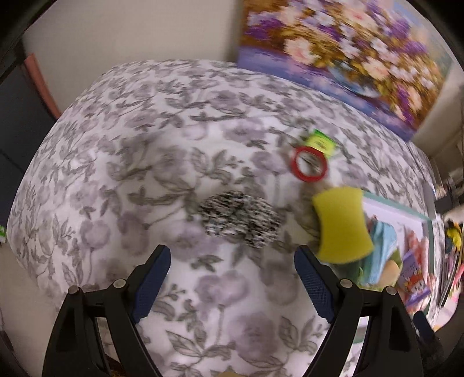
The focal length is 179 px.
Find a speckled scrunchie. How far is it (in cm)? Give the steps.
Position in the image: (238, 221)
Edges: (199, 205), (280, 230)
Apparent size = sqrt((280 - 199)**2 + (230 - 205)**2) = 85 px
Actual size ~ 10.1 cm
Distance = focal length * actual size / apparent size = 179 * 10.1 / 85 = 21.3 cm
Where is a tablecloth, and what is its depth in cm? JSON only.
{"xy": [115, 173], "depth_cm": 24.7}
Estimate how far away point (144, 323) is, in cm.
17.0
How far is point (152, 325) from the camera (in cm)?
17.0
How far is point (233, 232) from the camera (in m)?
0.209
